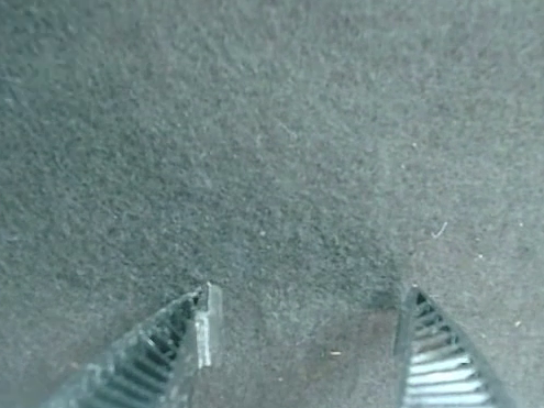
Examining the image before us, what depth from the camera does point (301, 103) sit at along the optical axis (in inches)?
4.76

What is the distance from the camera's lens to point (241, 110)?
121 mm

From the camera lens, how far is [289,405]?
13.5cm

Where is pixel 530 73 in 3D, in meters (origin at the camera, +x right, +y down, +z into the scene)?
(0.062, -0.031, 0.122)

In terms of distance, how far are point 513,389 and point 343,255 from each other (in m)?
0.06

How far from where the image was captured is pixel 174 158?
0.12 meters

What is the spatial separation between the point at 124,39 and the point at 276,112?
3.9 cm

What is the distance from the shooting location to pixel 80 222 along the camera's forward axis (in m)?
0.12

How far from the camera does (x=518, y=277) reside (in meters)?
0.13

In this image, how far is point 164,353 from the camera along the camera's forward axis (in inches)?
3.93

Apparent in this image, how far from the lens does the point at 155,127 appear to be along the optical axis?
0.12 metres

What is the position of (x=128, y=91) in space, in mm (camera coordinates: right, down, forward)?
(-34, -27, 119)

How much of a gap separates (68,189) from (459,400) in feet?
0.32

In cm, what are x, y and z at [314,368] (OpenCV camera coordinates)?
(1.2, 4.5, 13.3)

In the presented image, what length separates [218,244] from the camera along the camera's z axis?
125 mm

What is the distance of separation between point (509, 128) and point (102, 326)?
0.11 metres

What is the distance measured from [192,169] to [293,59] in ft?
0.12
